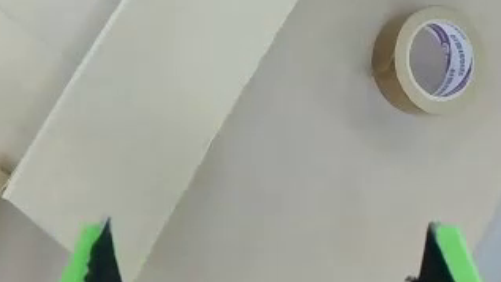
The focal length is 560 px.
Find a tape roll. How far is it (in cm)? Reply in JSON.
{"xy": [425, 54], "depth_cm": 59.2}
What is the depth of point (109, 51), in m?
0.422
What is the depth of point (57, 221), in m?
0.389
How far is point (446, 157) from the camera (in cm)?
59.3
